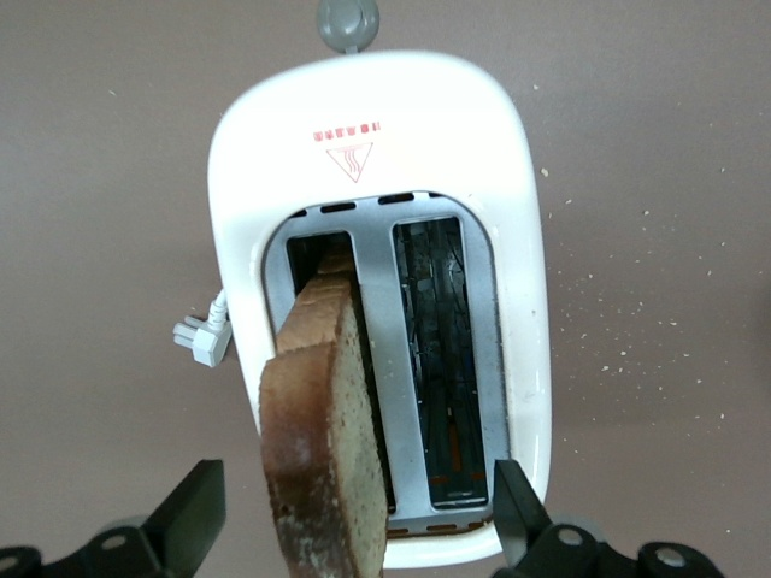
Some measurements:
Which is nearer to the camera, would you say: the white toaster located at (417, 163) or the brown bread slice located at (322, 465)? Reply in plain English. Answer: The brown bread slice, it seems.
